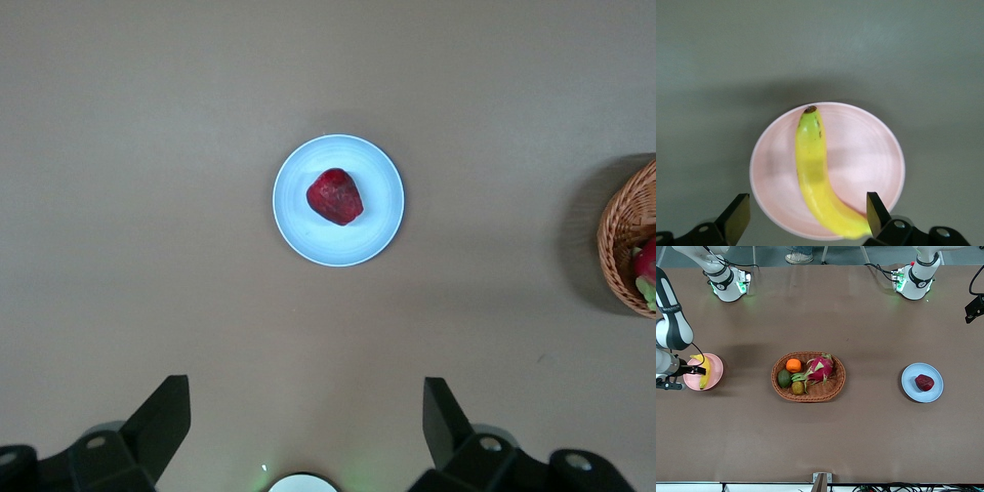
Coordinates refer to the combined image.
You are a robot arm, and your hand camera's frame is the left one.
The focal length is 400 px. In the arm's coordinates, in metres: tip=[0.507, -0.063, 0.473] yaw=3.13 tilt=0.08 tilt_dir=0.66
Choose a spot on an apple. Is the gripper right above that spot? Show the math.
Apple: pixel (336, 196)
Spot straight below the gripper: (344, 248)
Offset right in the image ≈ -0.007 m
Offset up in the image ≈ 0.081 m
Image right, in the arm's axes = (cos(yaw), sin(yaw)) = (cos(3.13), sin(3.13)) = (-1.000, 0.012)
Image up, in the arm's axes = (-sin(yaw), cos(yaw)) = (-0.012, -1.000)
Move = offset right × image right + offset up × image up = -0.007 × (-1.000, 0.012) + 0.081 × (-0.012, -1.000) = (0.006, -0.081) m
New position = tip + move = (0.507, -0.063) + (0.006, -0.081) = (0.513, -0.144) m
Length of the move = √(0.006² + (-0.081)²) = 0.081 m
Lined up (within 0.02 m)? 0.081 ≥ 0.02, so no
